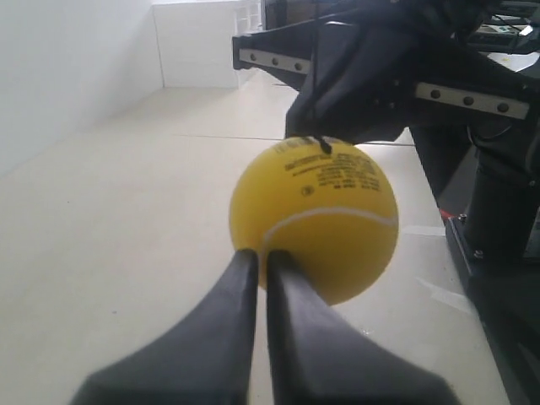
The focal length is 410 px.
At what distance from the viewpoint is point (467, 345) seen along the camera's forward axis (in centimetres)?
36.0

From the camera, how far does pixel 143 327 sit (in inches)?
15.37

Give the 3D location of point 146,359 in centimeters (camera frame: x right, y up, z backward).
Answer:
(-1.8, -2.6, -6.1)

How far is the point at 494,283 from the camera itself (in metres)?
0.401

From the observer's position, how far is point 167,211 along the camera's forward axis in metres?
0.585

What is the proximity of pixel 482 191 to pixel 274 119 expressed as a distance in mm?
571

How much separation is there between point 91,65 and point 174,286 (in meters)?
0.680

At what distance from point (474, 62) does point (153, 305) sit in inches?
13.88

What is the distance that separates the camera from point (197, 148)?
0.795 meters

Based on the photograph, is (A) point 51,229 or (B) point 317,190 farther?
(A) point 51,229

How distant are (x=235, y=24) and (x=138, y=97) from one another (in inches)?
13.56

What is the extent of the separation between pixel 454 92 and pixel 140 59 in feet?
3.507

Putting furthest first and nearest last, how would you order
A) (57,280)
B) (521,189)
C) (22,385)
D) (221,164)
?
(221,164) → (57,280) → (521,189) → (22,385)

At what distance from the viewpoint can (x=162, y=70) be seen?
1.271 meters

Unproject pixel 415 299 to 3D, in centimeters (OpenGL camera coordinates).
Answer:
(14.5, -11.4, -41.2)

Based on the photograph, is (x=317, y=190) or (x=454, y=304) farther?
(x=454, y=304)

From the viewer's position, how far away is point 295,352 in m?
0.066

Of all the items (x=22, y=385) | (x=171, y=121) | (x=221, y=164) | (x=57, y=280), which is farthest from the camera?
(x=171, y=121)

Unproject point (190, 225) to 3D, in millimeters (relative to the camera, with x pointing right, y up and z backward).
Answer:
(-103, -55, -548)

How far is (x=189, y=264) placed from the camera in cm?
47.3

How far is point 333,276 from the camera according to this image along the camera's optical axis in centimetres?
13.5

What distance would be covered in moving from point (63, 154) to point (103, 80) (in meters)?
0.264

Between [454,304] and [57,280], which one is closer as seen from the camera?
[454,304]
